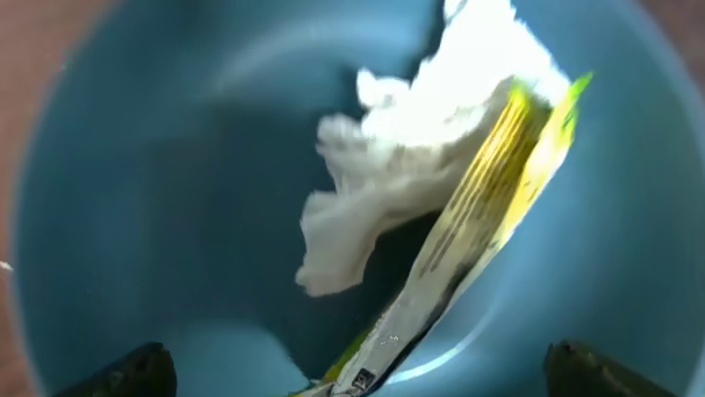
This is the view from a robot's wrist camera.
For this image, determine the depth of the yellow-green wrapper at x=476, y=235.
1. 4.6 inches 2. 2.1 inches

1.

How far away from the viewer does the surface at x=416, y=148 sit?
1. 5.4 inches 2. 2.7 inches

1.

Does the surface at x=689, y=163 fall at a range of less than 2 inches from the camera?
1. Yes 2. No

2.

